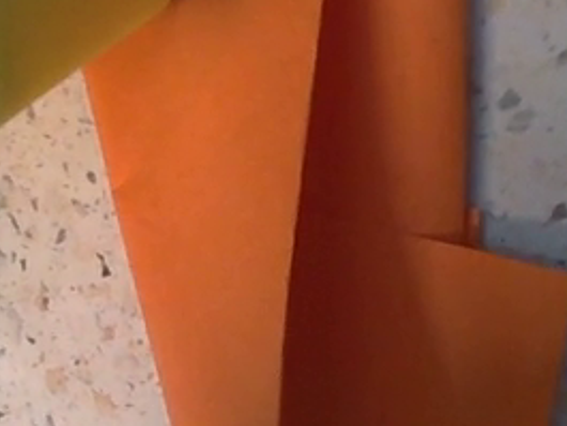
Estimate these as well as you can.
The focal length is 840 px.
How much distance separates the camera from the surface at column 65, row 150? I need it in millimeters.
Answer:
116
dist the surface at column 386, row 75 to the surface at column 486, row 131? I need it in millimeters.
Answer:
12
Distance of the surface at column 529, row 253 from the lens? I need it in millimeters.
Answer:
88
Say the depth of the surface at column 315, row 22. I need it in millimeters.
Answer:
94
